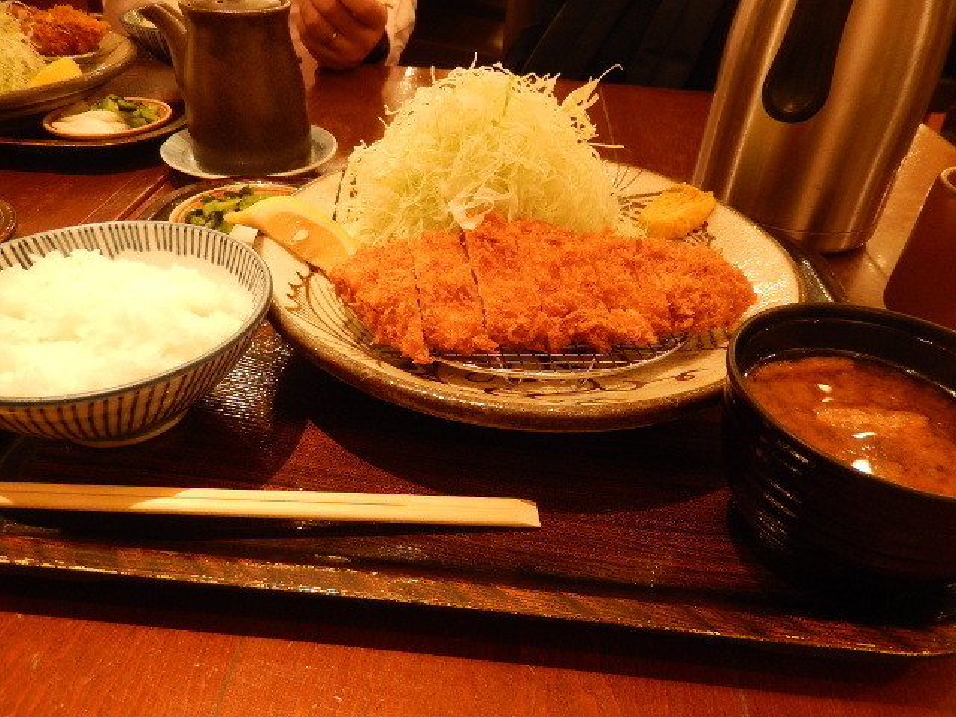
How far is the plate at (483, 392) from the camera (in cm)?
34.9
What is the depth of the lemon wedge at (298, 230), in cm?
32.1
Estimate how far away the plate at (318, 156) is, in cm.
50.0
